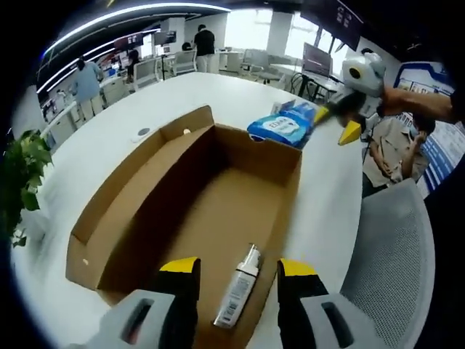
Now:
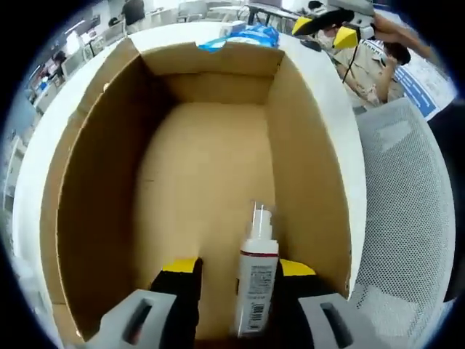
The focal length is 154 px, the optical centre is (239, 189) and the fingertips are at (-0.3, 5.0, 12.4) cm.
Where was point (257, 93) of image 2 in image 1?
[281, 176]
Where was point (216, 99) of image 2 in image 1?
[255, 172]
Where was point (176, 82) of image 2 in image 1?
[232, 151]
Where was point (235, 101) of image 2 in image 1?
[267, 177]
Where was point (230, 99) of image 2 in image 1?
[263, 176]
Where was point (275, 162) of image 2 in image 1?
[275, 225]
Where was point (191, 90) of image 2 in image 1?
[240, 160]
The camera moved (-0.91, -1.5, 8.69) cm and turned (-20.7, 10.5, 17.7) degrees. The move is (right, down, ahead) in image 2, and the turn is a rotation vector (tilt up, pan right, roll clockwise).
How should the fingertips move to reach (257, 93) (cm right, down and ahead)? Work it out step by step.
Match in image 1: (281, 176)
Lens distortion: too large to triangulate
Estimated depth ≈ 15.9 cm
Right of the camera ≈ 2.2 cm
Down from the camera ≈ -11.7 cm
Offset = (right, down, depth) - fingertips = (2.2, -11.7, 15.9) - (-0.3, 5.0, 12.4) = (2.5, -16.7, 3.5) cm
Between the fingers? no
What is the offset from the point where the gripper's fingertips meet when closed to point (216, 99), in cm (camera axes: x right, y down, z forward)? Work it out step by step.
Match in image 1: (255, 172)
Lens distortion: too large to triangulate
Estimated depth ≈ 16.8 cm
Right of the camera ≈ -2.8 cm
Down from the camera ≈ -11.4 cm
Offset = (right, down, depth) - fingertips = (-2.8, -11.4, 16.8) - (-0.3, 5.0, 12.4) = (-2.5, -16.4, 4.4) cm
Between the fingers? no
